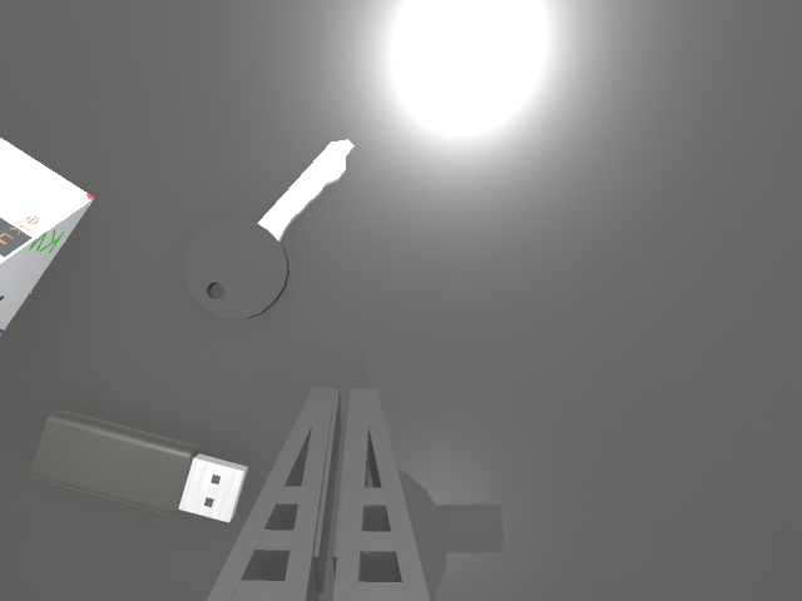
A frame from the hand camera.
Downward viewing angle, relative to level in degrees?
87
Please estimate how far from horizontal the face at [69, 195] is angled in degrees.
40
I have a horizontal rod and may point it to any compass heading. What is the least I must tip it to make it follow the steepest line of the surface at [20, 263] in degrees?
90
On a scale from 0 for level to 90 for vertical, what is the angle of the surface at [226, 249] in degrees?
0
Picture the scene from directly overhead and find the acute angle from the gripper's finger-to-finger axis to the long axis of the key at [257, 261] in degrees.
58
